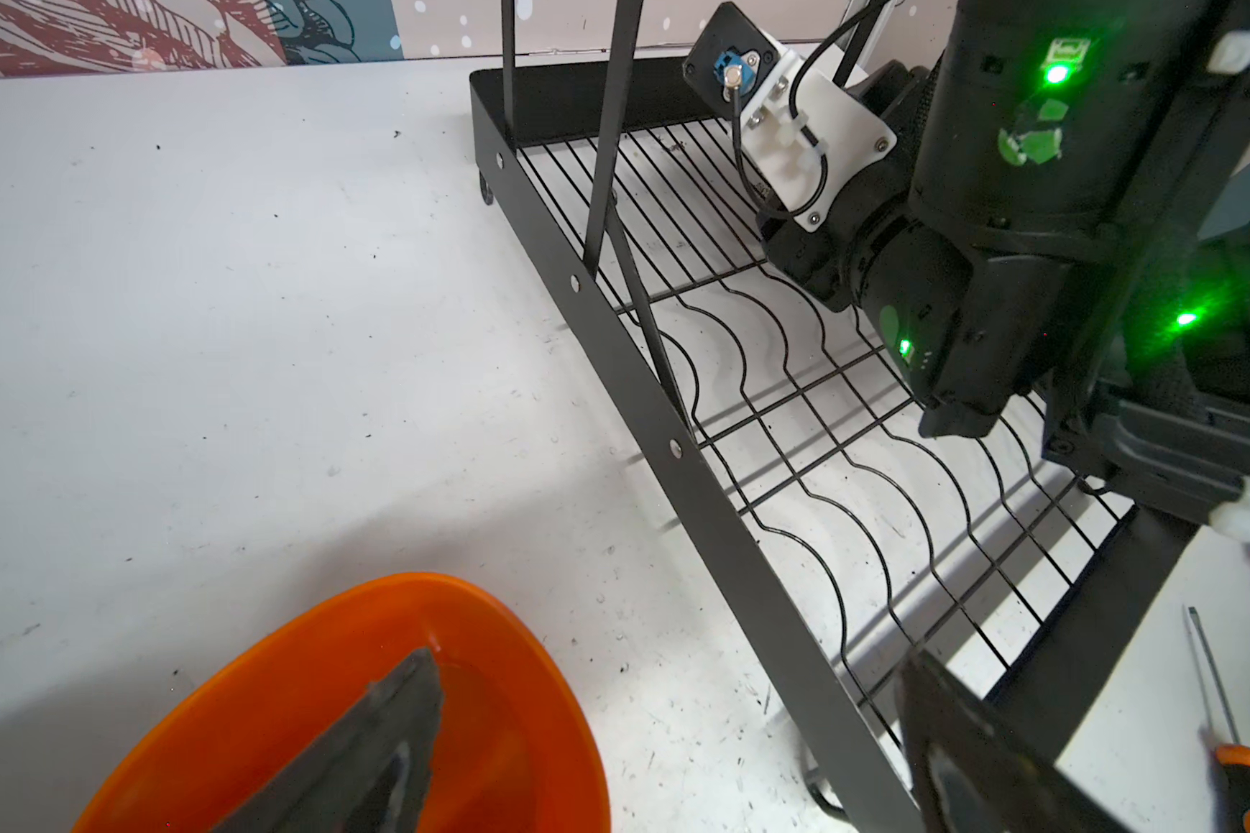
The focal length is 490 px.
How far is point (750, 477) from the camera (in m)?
0.271
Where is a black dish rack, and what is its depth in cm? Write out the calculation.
Pixel: (875, 540)
Edges: (473, 122), (1072, 732)
Span in pixels = √((1072 − 473)² + (732 − 122)²) = 855 px
Actual span ≈ 42.7 cm
Depth = focal length × actual span / span in pixels = 490 × 42.7 / 855 = 24.5 cm
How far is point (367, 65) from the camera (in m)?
0.382
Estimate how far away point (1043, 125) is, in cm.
12.3
